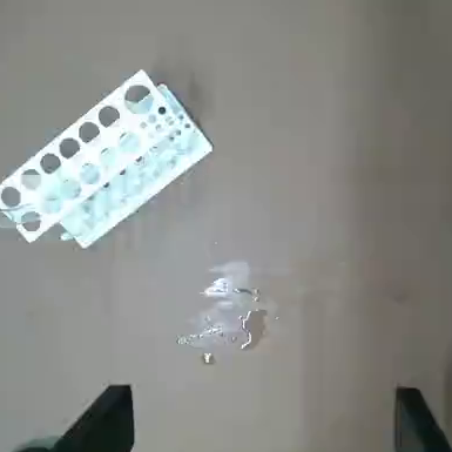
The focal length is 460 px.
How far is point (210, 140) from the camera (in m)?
0.580
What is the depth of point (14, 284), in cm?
62.0
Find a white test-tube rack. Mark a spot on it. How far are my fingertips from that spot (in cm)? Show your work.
Where the fingertips would meet: pixel (266, 395), depth ≈ 15.6 cm
White test-tube rack: pixel (94, 157), depth ≈ 49.1 cm
Forward = object depth − fingertip depth = 49.1 − 15.6 = 33.5 cm
Right of the fingertips ≈ -20.4 cm
Down from the fingertips ≈ -14.7 cm
Straight-line distance = √(forward² + right² + down²) = √(33.5² + (-20.4)² + (-14.7)²) = 41.9 cm
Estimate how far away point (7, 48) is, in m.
0.560
